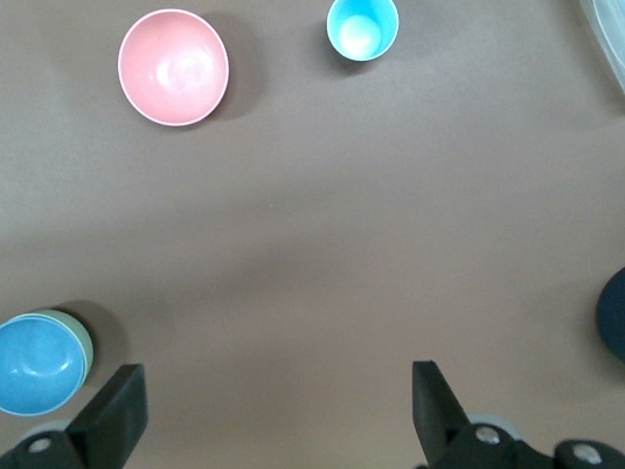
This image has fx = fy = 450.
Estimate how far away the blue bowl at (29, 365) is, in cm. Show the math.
Real size ≈ 13.3 cm
Edge pixels: (29, 316), (29, 415)
Size in the image = 415 − 316 = 99 px
Distance = focal length × real size / size in the image = 450 × 13.3 / 99 = 60.5 cm
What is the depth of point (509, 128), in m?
0.568
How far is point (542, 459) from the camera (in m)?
0.102
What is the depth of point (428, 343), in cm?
62.8
